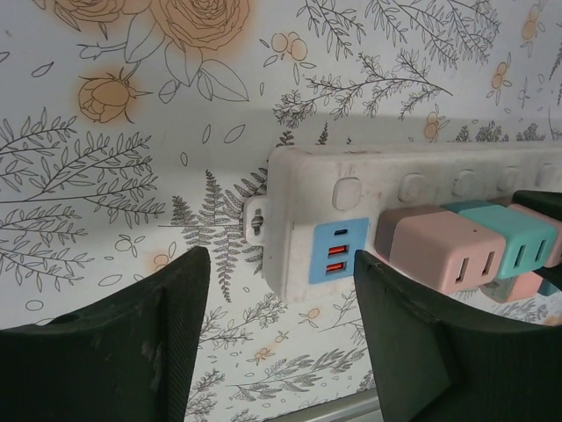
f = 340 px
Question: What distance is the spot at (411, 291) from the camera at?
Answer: around 9.4 cm

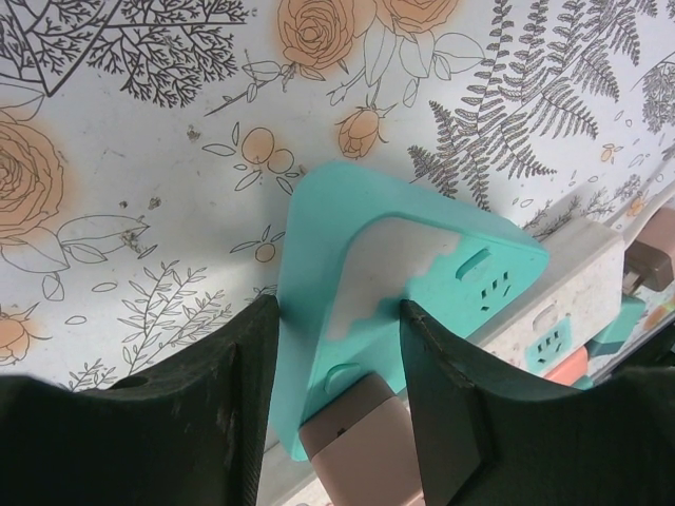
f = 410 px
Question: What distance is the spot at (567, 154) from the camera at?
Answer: around 21.4 cm

